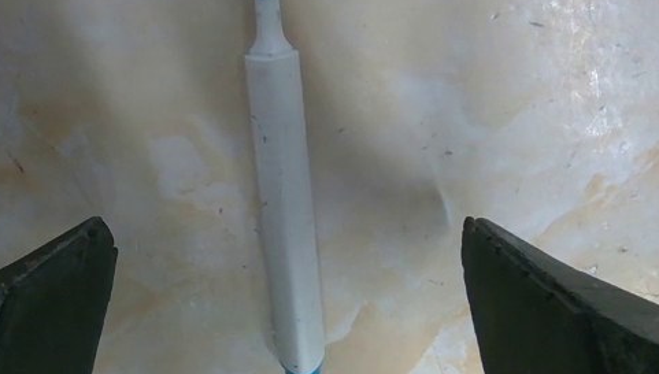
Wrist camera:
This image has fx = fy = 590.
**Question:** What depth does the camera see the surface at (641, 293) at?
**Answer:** 17.8 cm.

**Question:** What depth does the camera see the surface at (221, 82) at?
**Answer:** 14.2 cm.

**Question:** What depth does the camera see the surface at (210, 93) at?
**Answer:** 14.3 cm.

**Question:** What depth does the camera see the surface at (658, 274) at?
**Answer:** 17.6 cm.

